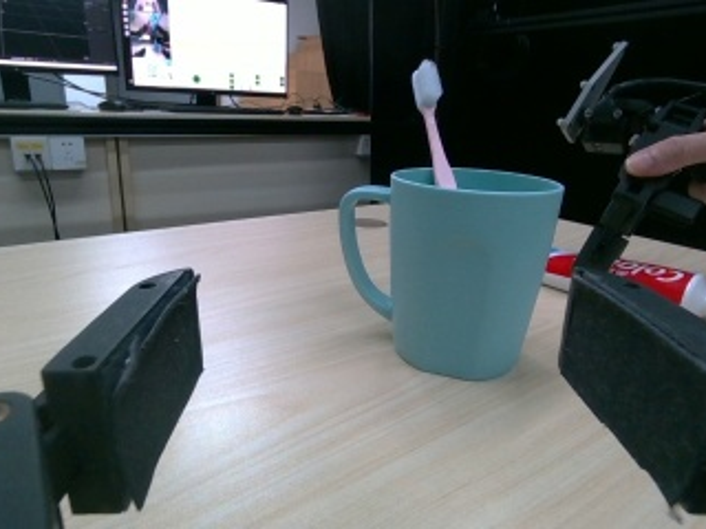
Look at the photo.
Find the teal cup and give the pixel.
(x=466, y=274)
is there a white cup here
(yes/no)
No.
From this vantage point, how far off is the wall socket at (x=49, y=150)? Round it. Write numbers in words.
One hundred twenty-three centimetres.
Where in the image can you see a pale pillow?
No pale pillow in this image.
